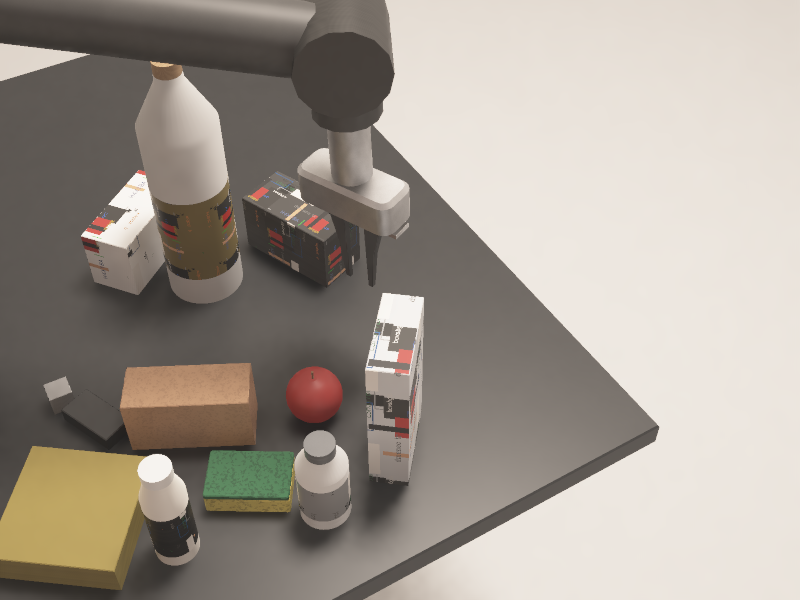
<question>Let me know whether the box at pixel (295,230) is farther from the camera than 96 inches. Answer yes or no.</question>
<answer>no</answer>
<question>Next, the distance between the sponge at pixel (249,481) and the box at pixel (295,230). I need it in inches. A rough figure will do.</question>
<answer>13</answer>
<question>How far into the scene is the sponge at pixel (249,481), counting from the camera, in inches? A rough figure will do.</question>
<answer>41</answer>
<question>Determine whether the surface at (126,567) is located at a distance greater than 20 inches from the camera. Answer yes or no.</question>
<answer>yes</answer>
<question>Can you tell how much farther the camera is from the surface at (101,353) than from the surface at (173,541), in inches? A rough figure will do.</question>
<answer>8</answer>
<question>What's the depth to the surface at (85,417), in inches? A rough figure will do.</question>
<answer>44</answer>
<question>Would you say the surface at (468,479) sits under 100 inches away from the camera? Answer yes or no.</question>
<answer>yes</answer>
<question>please estimate depth for the surface at (126,473)
I need it in inches. A rough figure will do.</question>
<answer>41</answer>
